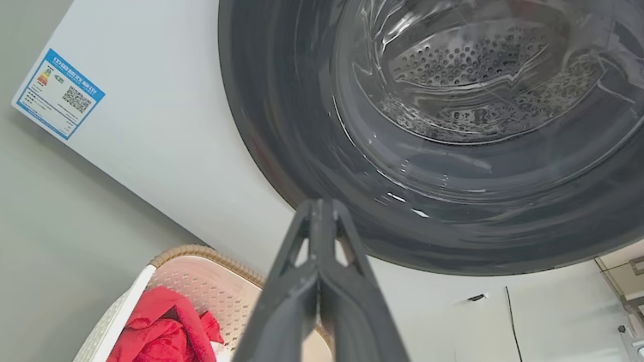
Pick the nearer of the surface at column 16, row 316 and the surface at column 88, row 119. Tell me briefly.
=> Pretty sure it's the surface at column 16, row 316.
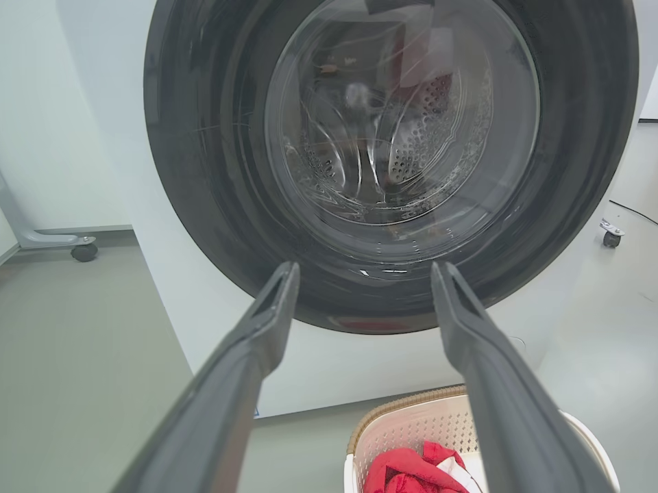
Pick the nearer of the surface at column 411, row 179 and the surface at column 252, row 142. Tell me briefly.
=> Pretty sure it's the surface at column 252, row 142.
